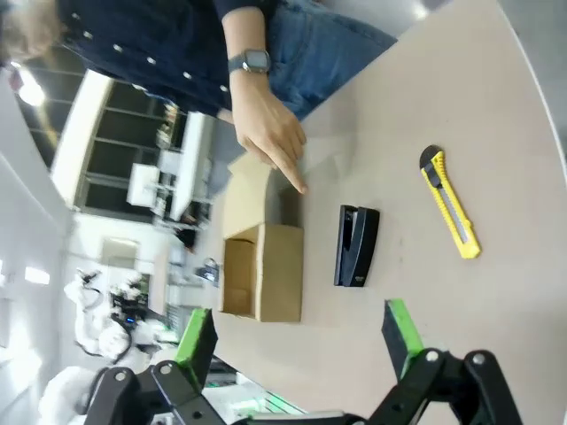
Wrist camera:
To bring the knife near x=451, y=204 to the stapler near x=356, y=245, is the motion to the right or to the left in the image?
Left.

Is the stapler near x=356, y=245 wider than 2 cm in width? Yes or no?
Yes.

